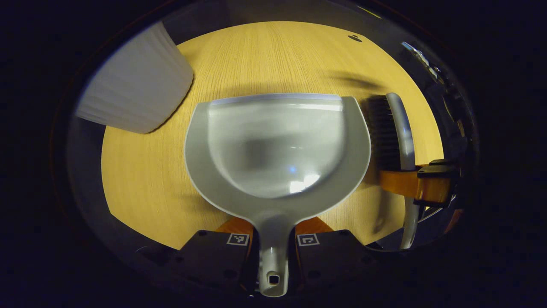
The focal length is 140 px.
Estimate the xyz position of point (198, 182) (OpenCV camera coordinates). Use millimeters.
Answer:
(-73, 29, 119)

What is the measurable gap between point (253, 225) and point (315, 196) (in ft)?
0.22

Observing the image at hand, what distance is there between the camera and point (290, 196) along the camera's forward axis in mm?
139

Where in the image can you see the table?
[145, 179]

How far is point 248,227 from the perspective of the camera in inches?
3.75

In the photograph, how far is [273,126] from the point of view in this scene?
0.15 meters

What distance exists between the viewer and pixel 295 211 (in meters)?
0.11

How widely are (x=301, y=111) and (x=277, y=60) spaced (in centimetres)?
11.9

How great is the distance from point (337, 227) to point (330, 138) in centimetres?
13.4

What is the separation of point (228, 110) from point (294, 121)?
7.7 centimetres

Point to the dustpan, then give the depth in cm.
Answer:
(277, 154), 14.7 cm

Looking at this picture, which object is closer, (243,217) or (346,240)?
(346,240)

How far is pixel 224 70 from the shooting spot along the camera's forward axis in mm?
163

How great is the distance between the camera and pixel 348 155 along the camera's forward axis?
0.450 feet

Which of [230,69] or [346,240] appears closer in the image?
[346,240]

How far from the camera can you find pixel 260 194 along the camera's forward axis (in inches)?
5.66

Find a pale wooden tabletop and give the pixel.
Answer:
(273, 55)

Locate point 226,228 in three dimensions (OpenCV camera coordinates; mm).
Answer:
(-38, 66, 92)

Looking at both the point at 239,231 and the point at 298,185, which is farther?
the point at 298,185

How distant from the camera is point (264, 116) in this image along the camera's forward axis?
146mm
